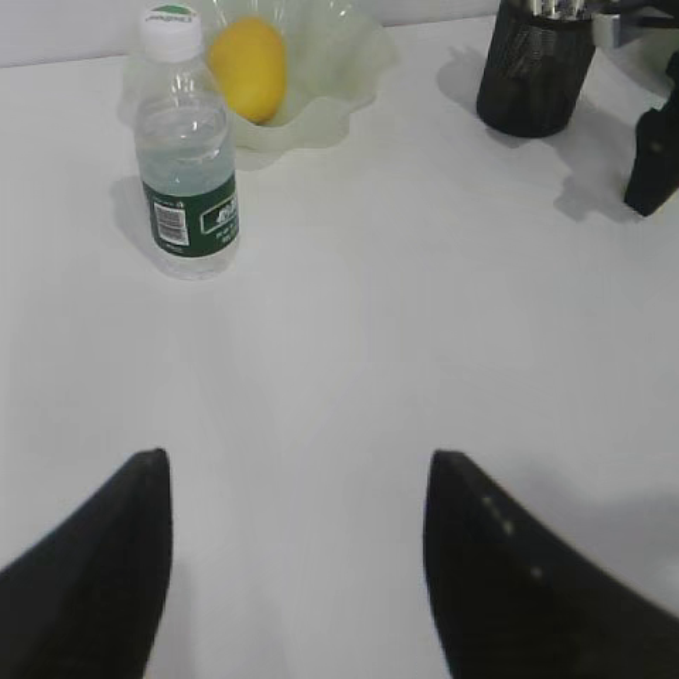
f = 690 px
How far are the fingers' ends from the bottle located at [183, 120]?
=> approximately 31.4 centimetres
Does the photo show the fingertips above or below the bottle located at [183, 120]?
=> below
